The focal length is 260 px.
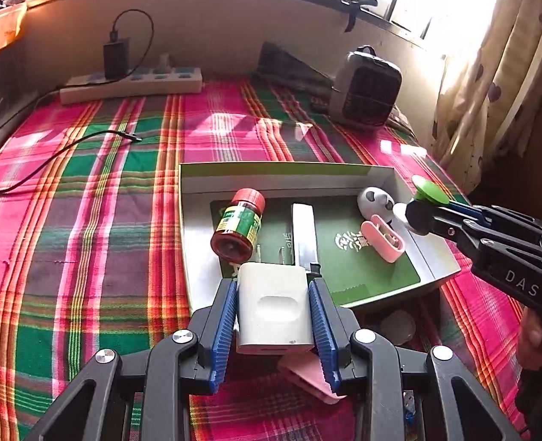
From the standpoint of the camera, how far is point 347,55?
0.351 metres

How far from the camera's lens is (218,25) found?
1.305 ft

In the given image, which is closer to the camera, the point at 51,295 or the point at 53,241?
the point at 51,295

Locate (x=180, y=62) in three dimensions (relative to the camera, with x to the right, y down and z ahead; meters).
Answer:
(-0.180, -0.312, 0.432)

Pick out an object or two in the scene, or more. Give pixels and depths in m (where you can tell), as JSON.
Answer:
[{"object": "tray", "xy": [190, 253]}, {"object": "plaid cloth", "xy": [79, 236], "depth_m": 0.177}]

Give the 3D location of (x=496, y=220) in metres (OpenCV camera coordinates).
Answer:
(0.163, 0.000, 0.138)

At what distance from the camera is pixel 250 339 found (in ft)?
0.326

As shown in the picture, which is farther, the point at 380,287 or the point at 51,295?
the point at 380,287

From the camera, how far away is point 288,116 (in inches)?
15.88

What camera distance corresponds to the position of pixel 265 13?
1.318ft

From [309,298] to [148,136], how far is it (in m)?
0.276

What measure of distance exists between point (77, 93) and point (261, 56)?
0.362 metres

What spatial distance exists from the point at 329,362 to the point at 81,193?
25.4 centimetres

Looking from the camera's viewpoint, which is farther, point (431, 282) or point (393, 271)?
point (393, 271)

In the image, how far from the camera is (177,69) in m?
0.394

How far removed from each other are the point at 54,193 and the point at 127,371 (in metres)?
0.233

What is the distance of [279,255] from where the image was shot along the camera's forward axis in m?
0.214

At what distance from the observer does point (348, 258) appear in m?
0.228
